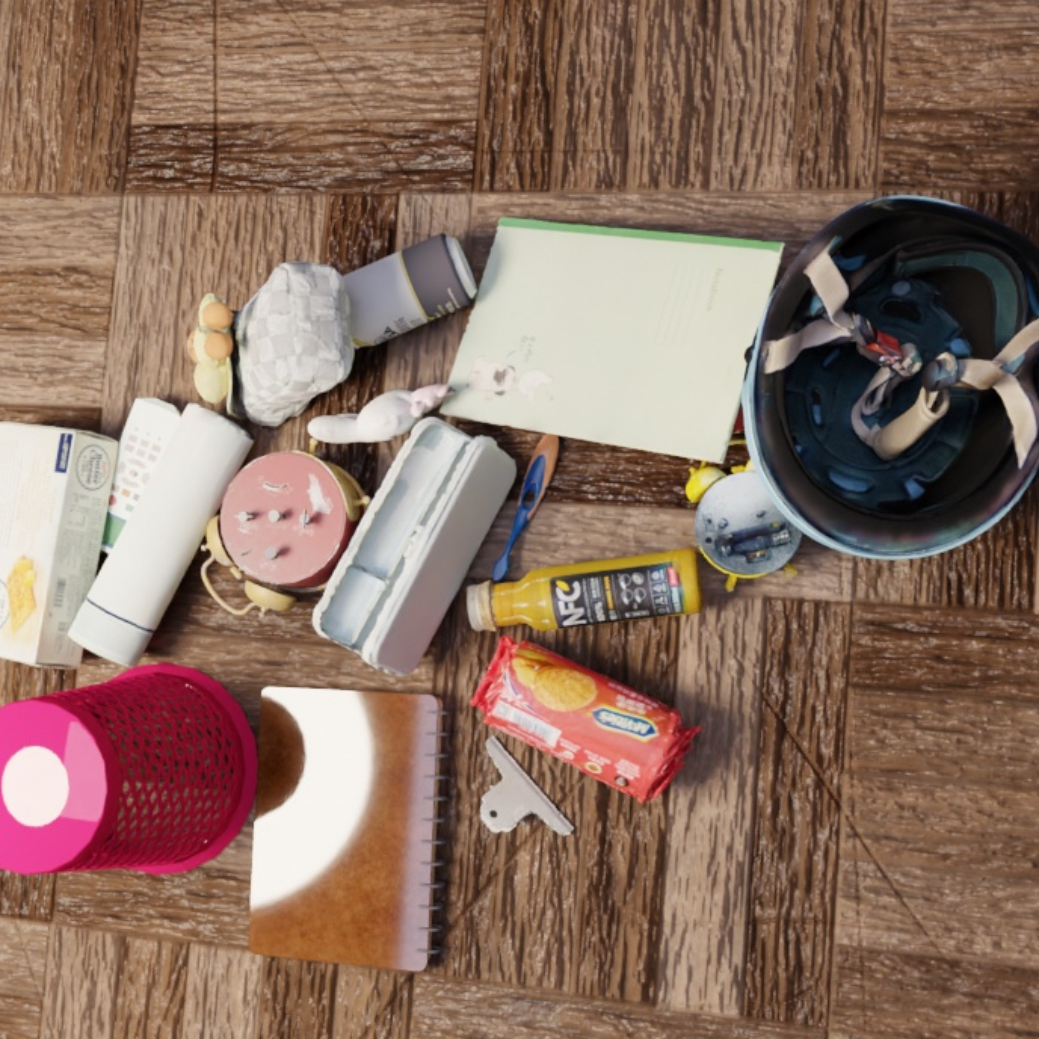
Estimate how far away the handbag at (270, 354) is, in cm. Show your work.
Opposite edges: (187, 343), (354, 343)
Real span across the line of sight ~ 13.7 cm
Span in the image = 354 - 187 = 167 px
Focal length ~ 1390 px
Distance = focal length * real span / span in the image = 1390 * 13.7 / 167 = 114.0 cm
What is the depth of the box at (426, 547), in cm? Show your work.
Opposite edges: (482, 435), (363, 661)
Real span across the line of sight ~ 20.6 cm
Span in the image = sqrt((482 - 363)**2 + (661 - 435)**2) = 255 px
Distance = focal length * real span / span in the image = 1390 * 20.6 / 255 = 112.3 cm
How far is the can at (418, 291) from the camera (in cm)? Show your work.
Opposite edges: (349, 316), (469, 264)
Real span across the line of sight ~ 11.1 cm
Span in the image = sqrt((469 - 349)**2 + (316 - 264)**2) = 131 px
Distance = focal length * real span / span in the image = 1390 * 11.1 / 131 = 117.8 cm
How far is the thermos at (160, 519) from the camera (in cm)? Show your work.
Opposite edges: (222, 416), (97, 657)
Real span across the line of sight ~ 23.5 cm
Span in the image = sqrt((222 - 97)**2 + (657 - 416)**2) = 271 px
Distance = focal length * real span / span in the image = 1390 * 23.5 / 271 = 120.5 cm
